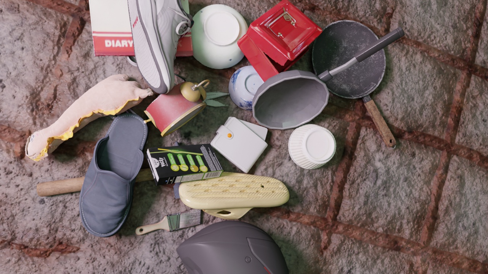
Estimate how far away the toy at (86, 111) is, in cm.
72.2
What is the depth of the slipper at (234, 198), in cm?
79.6
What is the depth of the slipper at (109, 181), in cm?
71.5
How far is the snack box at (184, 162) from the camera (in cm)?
75.3
